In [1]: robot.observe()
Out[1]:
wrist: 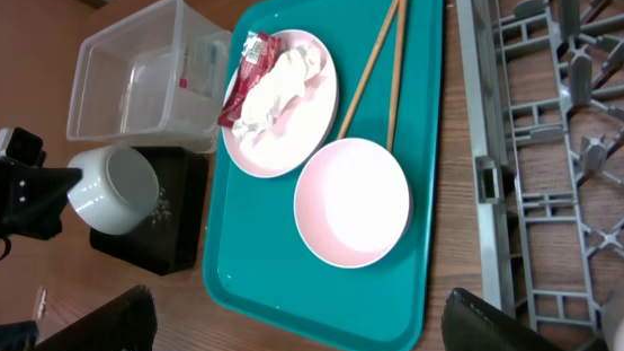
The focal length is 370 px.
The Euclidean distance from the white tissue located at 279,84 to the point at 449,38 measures 7.6 inches.
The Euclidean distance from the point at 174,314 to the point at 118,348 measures 20.6 inches.
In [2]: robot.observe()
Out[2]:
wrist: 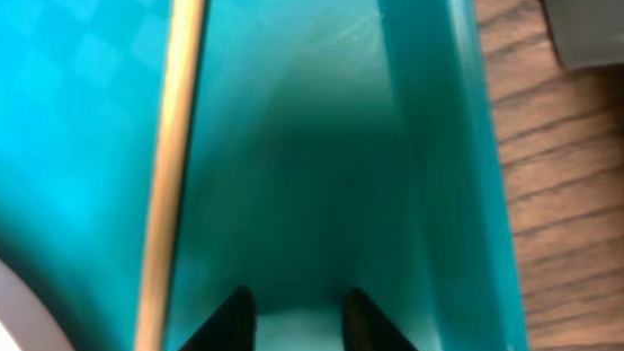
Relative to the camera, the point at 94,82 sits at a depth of 3.8 inches.
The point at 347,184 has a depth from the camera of 3.8 inches.
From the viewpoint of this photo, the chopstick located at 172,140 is 3.6 inches away.
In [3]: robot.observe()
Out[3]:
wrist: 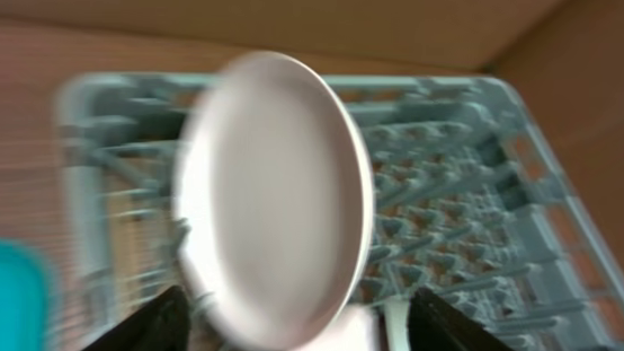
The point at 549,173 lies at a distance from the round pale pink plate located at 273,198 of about 14.5 inches.
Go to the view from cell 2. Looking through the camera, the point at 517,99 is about 3.6 inches away.
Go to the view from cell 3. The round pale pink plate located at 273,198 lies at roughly 9.7 inches from the camera.
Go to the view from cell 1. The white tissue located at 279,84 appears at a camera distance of 17.4 inches.
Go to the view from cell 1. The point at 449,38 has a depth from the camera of 14.1 inches.
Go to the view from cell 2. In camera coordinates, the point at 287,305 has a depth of 4.0 inches.
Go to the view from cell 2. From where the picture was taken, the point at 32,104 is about 3.9 inches away.
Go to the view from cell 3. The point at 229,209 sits 10.7 inches from the camera.
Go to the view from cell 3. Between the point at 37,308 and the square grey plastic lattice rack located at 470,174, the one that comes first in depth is the point at 37,308.
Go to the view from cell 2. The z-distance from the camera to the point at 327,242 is 3.9 inches.
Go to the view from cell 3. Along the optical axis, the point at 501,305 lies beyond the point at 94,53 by 2.5 inches.
